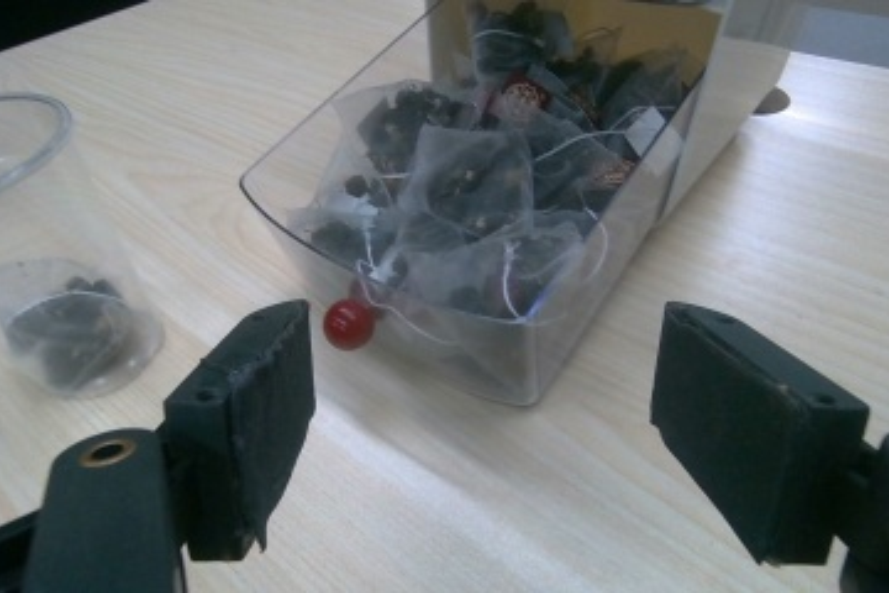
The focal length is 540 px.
Would a ruler show the small glossy red ball at (349, 324) as wider than 30mm? Answer: No
how far away is the small glossy red ball at (349, 324) from the camera in this shot Answer: Approximately 177mm
